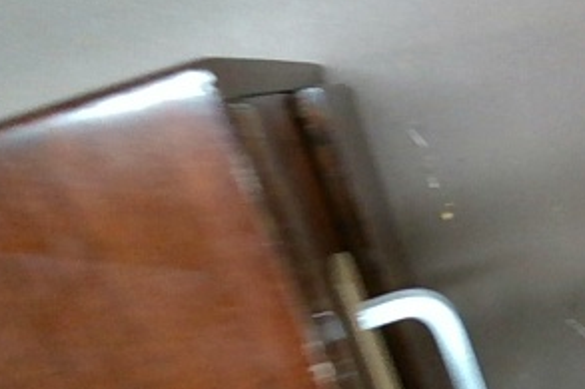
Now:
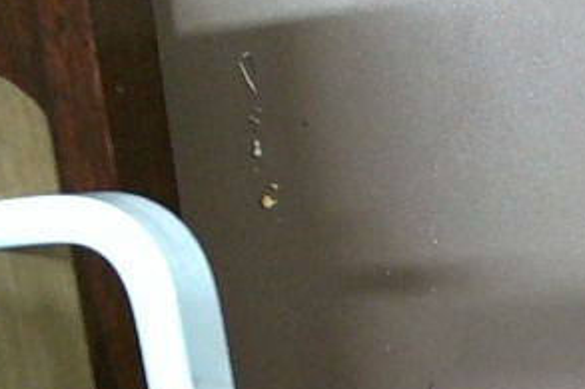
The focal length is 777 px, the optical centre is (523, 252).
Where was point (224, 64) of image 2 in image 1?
[402, 133]
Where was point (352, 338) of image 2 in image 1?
[519, 288]
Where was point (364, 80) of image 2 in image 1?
[498, 124]
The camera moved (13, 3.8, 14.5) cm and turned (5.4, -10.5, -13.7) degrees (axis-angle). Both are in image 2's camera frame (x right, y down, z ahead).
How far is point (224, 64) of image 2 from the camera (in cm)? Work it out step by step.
Same point in image 1: (402, 133)
Lens distortion: small
Without the rotation = (402, 133) rotated by (-5.4, 10.5, 13.7) degrees = (567, 199)
Parallax in x = 567 - 224 = 343 px
Pixels from centre = 567 - 523 = 44 px
Depth = (focal length × move right - pixels from centre × move ahead) / parallax = (777 × 13 - 44 × 14.5) / 343 = (10101 - 638) / 343 = 9463 / 343 = 27.6 cm
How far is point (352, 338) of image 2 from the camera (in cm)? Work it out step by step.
Same point in image 1: (519, 288)
Lens distortion: small
Without the rotation = (519, 288) rotated by (-5.4, 10.5, 13.7) degrees = (645, 378)
Parallax in x = 645 - 352 = 293 px
Pixels from centre = 645 - 523 = 122 px
Depth = (focal length × move right - pixels from centre × move ahead) / parallax = (777 × 13 - 122 × 14.5) / 293 = (10101 - 1769) / 293 = 8332 / 293 = 28.4 cm
